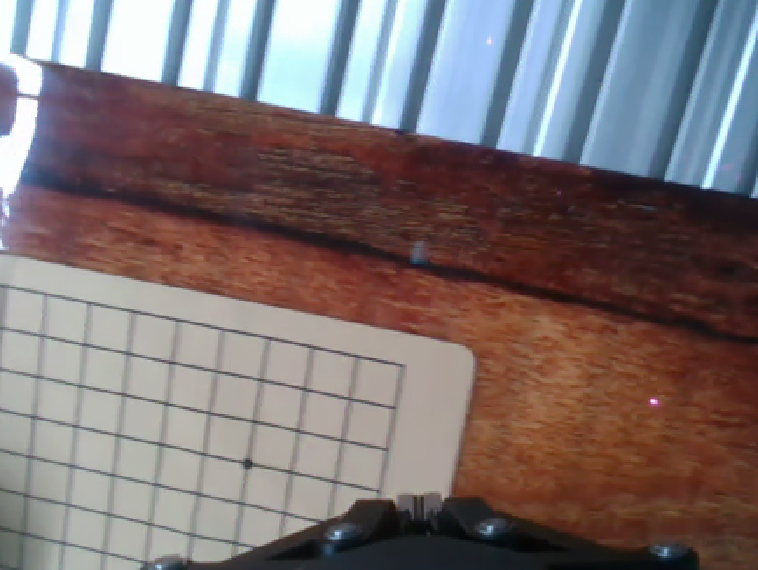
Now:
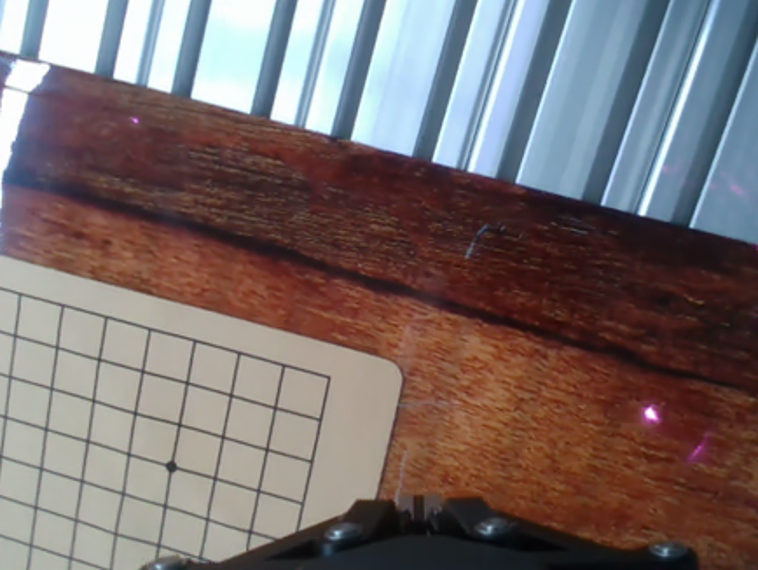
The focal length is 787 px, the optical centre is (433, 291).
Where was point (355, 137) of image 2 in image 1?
[421, 130]
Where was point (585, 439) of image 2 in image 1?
[658, 410]
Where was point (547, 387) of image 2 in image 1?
[618, 361]
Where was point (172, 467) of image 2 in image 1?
[247, 464]
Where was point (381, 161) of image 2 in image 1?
[448, 151]
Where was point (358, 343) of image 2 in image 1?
[431, 330]
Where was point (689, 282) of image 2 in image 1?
[751, 252]
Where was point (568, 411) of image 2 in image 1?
[640, 384]
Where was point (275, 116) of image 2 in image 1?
[341, 114]
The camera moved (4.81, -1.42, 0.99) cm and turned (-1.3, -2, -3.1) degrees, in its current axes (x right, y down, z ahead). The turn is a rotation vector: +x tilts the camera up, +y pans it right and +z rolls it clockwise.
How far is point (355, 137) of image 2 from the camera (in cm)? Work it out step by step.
In image 1: (421, 130)
Lens distortion: small
Corrected for the turn = (421, 130) rotated by (1.3, 2, 3.1) degrees = (458, 112)
Shift in x = 458 − 355 = 103 px
Pixels from centre = 458 − 433 = 25 px
Depth = (focal length × move right − pixels from centre × move ahead) / shift = (787 × 4.81 − 25 × 0.99) / 103 = (3785.47 − 24.75) / 103 = 3760.72 / 103 = 36.5 cm
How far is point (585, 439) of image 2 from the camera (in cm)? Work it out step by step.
In image 1: (658, 410)
Lens distortion: small
Corrected for the turn = (658, 410) rotated by (1.3, 2, 3.1) degrees = (681, 406)
Shift in x = 681 − 585 = 96 px
Pixels from centre = 681 − 433 = 248 px
Depth = (focal length × move right − pixels from centre × move ahead) / shift = (787 × 4.81 − 248 × 0.99) / 96 = (3785.47 − 245.52) / 96 = 3539.95 / 96 = 36.9 cm
